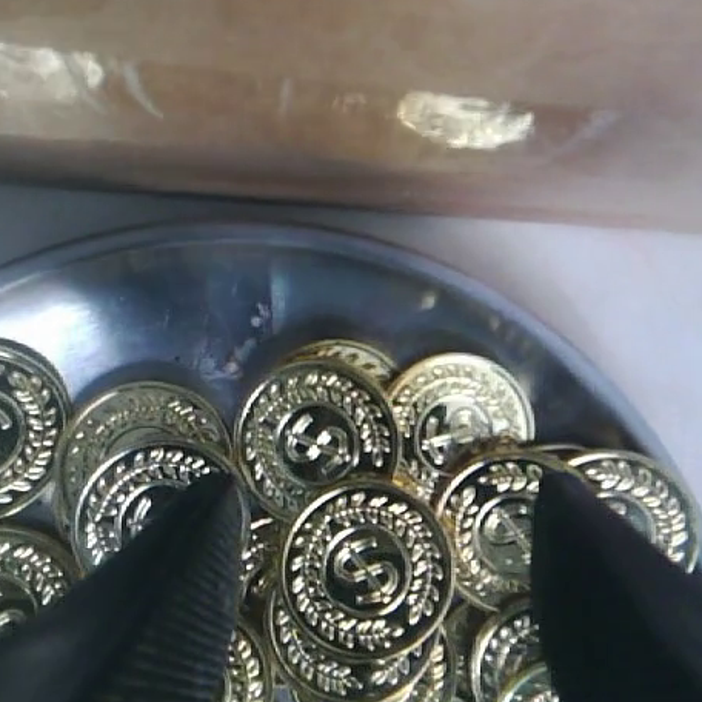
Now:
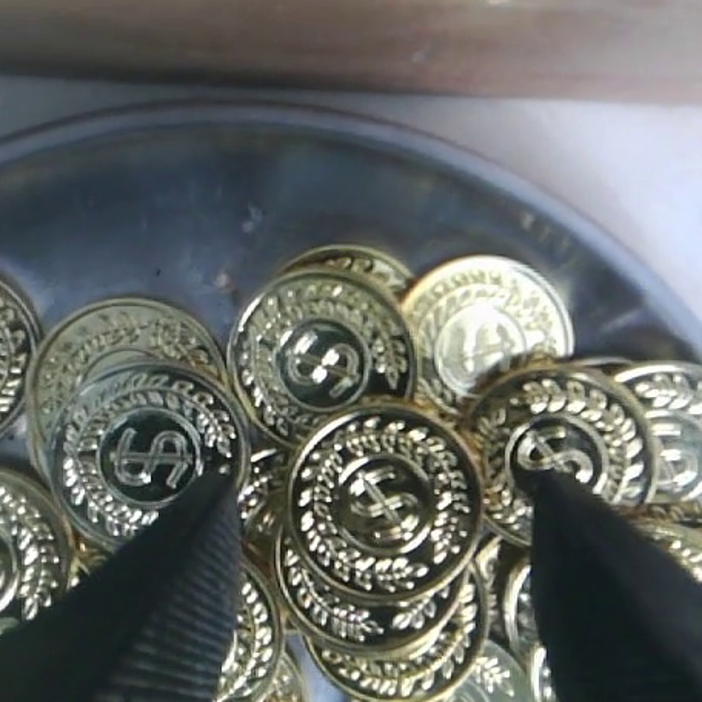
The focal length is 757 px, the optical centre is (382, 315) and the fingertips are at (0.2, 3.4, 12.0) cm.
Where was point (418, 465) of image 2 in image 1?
[398, 535]
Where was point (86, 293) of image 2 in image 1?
[115, 376]
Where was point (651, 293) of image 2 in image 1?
[601, 390]
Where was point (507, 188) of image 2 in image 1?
[479, 297]
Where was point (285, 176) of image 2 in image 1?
[290, 281]
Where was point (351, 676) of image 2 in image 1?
out of view
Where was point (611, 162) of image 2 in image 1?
[568, 275]
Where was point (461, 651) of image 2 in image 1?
out of view
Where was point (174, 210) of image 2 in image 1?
[193, 307]
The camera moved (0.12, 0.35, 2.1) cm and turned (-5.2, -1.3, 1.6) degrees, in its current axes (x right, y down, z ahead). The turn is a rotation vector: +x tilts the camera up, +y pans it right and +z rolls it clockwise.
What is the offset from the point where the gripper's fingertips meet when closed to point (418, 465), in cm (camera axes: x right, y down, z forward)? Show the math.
In image 1: (398, 535)
Lens distortion: small
Without the rotation = (398, 535) rotated by (5.2, 1.3, -1.6) degrees = (420, 462)
Parallax in y = 462 - 465 = -3 px, too small to triangulate
Estimated depth ≈ 12.4 cm
Right of the camera = (x - centre x) × depth / focal length = (418 - 382) × 12.4 / 757 = 0.6 cm
Down from the camera = (y - centre y) × depth / focal length = (465 - 315) × 12.4 / 757 = 2.5 cm
Offset = (right, down, depth) - fingertips = (0.6, 2.5, 12.4) - (0.2, 3.4, 12.0) = (0.4, -0.9, 0.4) cm
Would closing now pinch that exact spot? maybe
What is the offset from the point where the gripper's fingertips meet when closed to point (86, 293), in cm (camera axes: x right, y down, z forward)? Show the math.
In image 1: (115, 376)
Lens distortion: small
Without the rotation = (115, 376) rotated by (5.2, 1.3, -1.6) degrees = (136, 314)
Parallax in x = 136 - 86 = 50 px
Pixels from centre = 136 - 382 = -246 px
Depth = (focal length × move right - pixels from centre × move ahead) / parallax = (757 × 0.12 - (-246) × 2.1) / 50 = (90.84 - (-516.6)) / 50 = 607.44 / 50 = 12.1 cm
Right of the camera = (x - centre x) × depth / focal length = (86 - 382) × 12.1 / 757 = -4.7 cm
Down from the camera = (y - centre y) × depth / focal length = (293 - 315) × 12.1 / 757 = -0.4 cm
Offset = (right, down, depth) - fingertips = (-4.7, -0.4, 12.1) - (0.2, 3.4, 12.0) = (-4.9, -3.8, 0.1) cm
Would closing now pinch that exact spot? no
